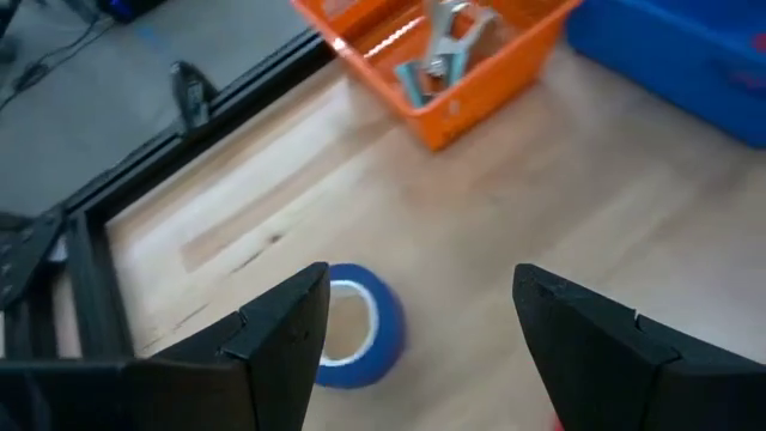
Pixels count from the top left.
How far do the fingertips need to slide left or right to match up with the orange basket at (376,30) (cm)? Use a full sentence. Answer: The lateral offset of the orange basket at (376,30) from the gripper fingertips is 1.9 centimeters left.
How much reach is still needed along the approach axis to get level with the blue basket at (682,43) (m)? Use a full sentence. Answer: Along the tool axis, the blue basket at (682,43) sits beyond the tool tip by 0.106 meters.
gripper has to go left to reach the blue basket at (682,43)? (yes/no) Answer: No
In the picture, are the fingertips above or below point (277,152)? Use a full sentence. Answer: In the picture, the fingertips are below point (277,152).
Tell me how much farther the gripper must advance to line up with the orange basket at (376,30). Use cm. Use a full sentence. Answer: The forward distance from the fingertips along the approach axis to the orange basket at (376,30) is 25.2 centimeters.
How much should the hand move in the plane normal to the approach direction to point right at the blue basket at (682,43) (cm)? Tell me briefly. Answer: Move 13.2 centimeters right and 7.2 centimeters up.
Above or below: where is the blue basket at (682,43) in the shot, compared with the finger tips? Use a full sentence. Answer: In the shot, the blue basket at (682,43) is above the finger tips.
